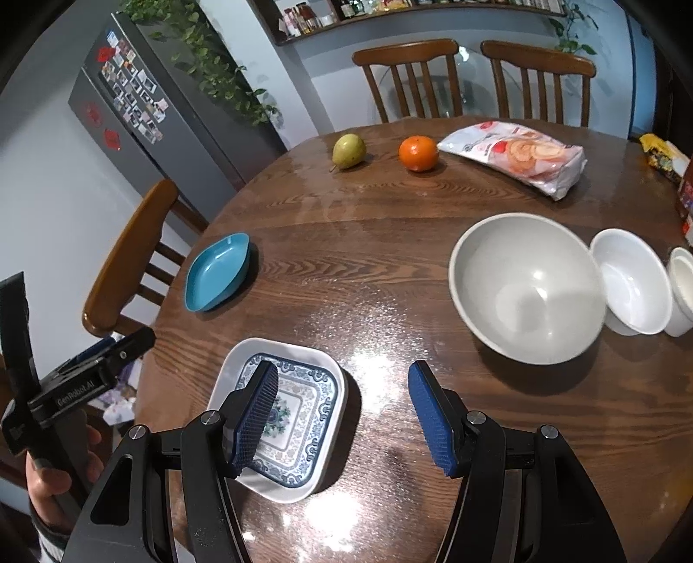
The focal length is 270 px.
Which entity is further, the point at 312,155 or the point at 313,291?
the point at 312,155

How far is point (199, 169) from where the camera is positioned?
3.439ft

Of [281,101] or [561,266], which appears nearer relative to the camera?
[561,266]

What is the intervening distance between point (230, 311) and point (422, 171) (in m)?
0.36

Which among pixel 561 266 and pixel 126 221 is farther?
pixel 126 221

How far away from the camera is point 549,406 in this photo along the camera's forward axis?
0.16 metres

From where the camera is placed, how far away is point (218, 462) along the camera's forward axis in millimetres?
62

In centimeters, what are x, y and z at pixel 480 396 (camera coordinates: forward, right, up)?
(19.4, 11.5, -8.5)

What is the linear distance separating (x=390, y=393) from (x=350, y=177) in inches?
13.94

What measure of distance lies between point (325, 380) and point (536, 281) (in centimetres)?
22.7

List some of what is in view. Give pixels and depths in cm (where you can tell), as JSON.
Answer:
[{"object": "small cup", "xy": [682, 290]}, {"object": "white bowl", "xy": [630, 286]}, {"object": "snack bag", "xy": [516, 158], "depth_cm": 26.6}, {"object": "big bowl", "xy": [526, 286], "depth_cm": 21.6}, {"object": "patterned plate", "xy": [277, 416], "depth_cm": 23.7}, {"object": "plain white plate", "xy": [243, 360], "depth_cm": 28.3}]

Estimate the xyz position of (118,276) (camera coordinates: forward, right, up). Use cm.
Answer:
(41.2, -47.5, 4.3)

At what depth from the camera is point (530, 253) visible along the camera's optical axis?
21.1cm

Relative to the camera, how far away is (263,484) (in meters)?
0.20

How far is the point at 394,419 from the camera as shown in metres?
0.21

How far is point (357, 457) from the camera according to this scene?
0.665ft

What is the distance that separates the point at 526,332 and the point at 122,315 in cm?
62.3

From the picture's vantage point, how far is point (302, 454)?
209mm
